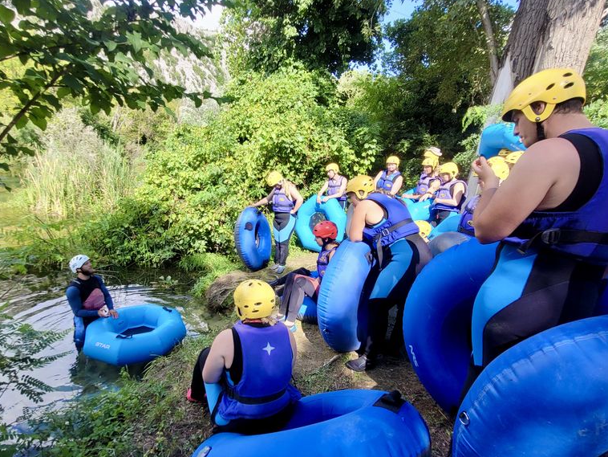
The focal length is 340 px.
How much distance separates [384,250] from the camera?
316 centimetres

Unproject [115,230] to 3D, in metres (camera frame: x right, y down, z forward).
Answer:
(-4.06, 0.05, 7.05)

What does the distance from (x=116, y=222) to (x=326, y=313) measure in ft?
19.4

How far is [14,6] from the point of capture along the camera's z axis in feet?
3.76

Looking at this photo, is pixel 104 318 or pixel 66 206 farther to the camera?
pixel 66 206

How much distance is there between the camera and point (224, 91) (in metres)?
10.9

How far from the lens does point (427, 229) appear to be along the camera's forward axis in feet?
16.4

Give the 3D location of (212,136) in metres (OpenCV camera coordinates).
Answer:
(-2.24, -2.21, 8.09)

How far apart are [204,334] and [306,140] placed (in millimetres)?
5544

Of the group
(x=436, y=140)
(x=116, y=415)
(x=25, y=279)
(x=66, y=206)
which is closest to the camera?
(x=116, y=415)

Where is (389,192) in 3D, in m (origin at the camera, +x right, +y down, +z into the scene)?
(1.70, -0.74, 7.12)

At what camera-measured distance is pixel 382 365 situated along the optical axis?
329 centimetres

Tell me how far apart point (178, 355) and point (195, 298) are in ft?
7.97

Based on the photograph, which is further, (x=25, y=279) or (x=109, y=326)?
(x=25, y=279)

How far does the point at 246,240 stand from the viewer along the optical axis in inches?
252

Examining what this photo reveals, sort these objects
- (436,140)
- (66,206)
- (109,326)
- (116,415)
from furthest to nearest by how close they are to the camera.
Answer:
(436,140)
(66,206)
(109,326)
(116,415)

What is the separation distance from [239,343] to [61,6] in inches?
69.9

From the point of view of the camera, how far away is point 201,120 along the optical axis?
10.3m

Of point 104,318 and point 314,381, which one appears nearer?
point 314,381

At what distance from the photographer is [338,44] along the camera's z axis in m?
11.5

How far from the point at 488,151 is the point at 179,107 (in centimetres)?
1468

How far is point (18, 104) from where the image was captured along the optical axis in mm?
1499

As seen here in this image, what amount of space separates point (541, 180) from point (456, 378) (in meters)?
1.45
